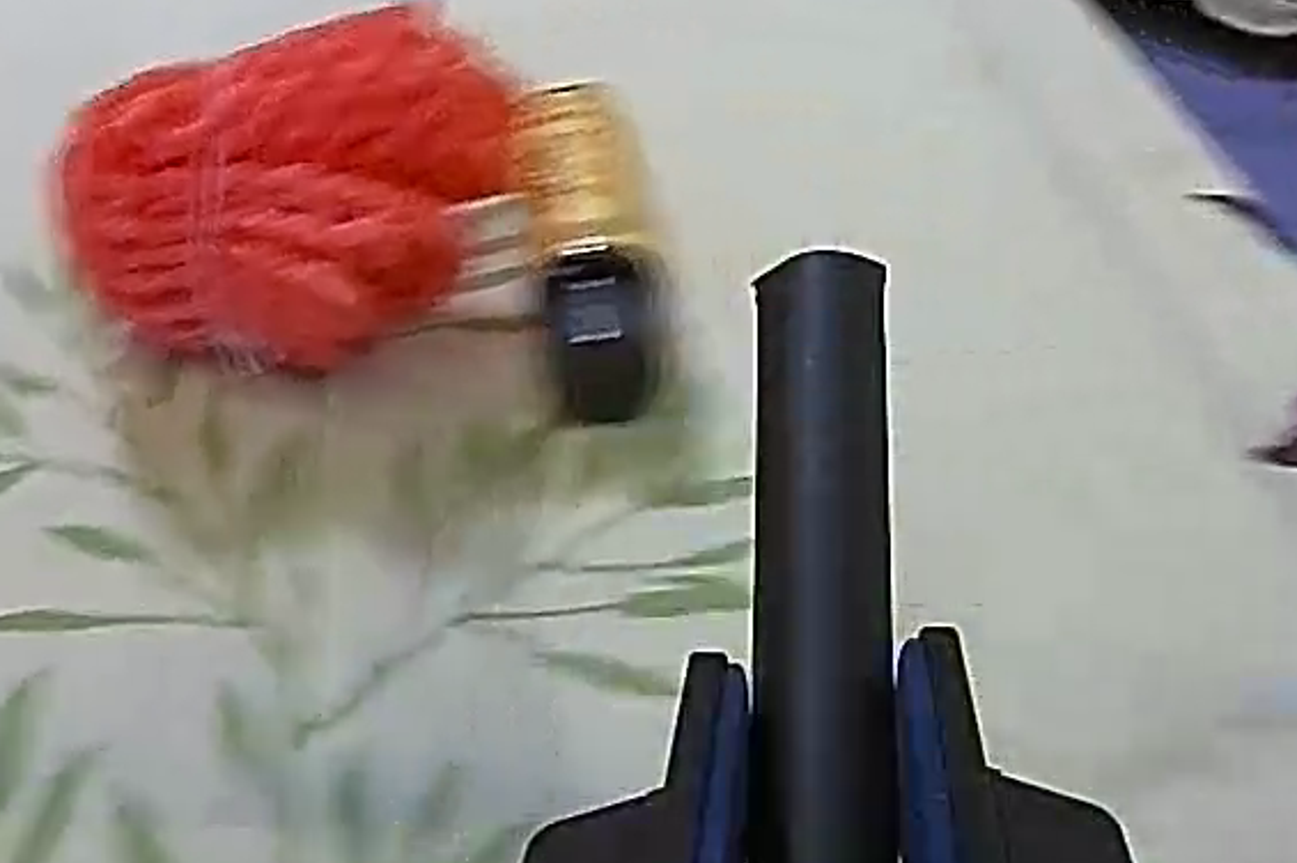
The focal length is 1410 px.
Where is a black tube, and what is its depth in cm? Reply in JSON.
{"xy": [818, 551], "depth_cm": 12.7}
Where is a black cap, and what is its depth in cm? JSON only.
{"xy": [600, 276], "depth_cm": 23.0}
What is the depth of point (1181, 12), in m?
1.731
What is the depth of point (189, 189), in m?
0.199
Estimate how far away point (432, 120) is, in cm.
21.8
